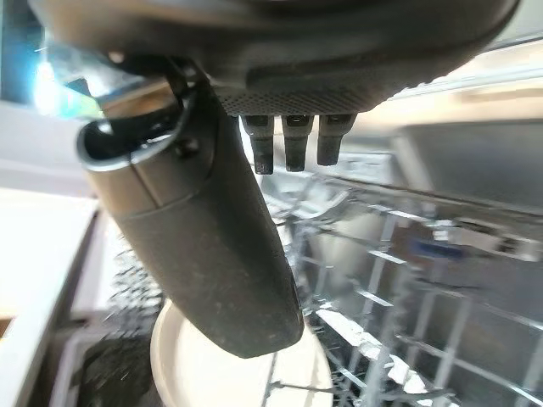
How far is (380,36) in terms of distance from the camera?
4.4 centimetres

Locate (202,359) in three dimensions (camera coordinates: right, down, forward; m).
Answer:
(-0.074, 0.161, 0.278)

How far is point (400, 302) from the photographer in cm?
24.7

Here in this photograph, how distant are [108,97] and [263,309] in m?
0.070

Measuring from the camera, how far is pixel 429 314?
0.773 ft

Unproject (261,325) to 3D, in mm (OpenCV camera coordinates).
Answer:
(-3, 39, 87)

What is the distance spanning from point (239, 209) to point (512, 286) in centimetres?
24.9

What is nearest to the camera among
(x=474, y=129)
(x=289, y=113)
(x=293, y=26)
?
(x=293, y=26)

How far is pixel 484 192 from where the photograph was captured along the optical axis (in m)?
0.203

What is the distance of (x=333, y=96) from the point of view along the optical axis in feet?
0.206

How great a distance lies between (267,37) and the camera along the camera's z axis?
44 millimetres

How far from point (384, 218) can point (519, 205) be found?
0.098 metres

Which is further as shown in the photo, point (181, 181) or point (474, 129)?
point (474, 129)

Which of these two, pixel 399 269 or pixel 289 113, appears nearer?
pixel 289 113

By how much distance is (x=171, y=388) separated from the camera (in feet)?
0.837

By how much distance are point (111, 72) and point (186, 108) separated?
0.046ft

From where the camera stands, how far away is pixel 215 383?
0.899 ft

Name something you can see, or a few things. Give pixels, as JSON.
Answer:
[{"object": "cream plate", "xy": [229, 365]}]
